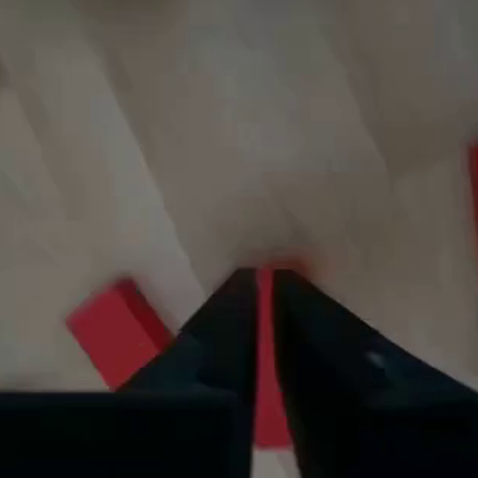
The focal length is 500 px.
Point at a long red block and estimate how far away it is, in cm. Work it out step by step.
Location: (115, 325)
Opposite edges: (88, 354), (152, 308)
Apparent span = √((152 - 88)² + (354 - 308)²) = 79 px
Actual span ≈ 3.1 cm
Distance from the camera = focal length × actual span / apparent span = 500 × 3.1 / 79 = 19.6 cm
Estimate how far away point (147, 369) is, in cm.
6.5
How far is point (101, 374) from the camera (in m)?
0.20
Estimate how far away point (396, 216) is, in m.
0.18
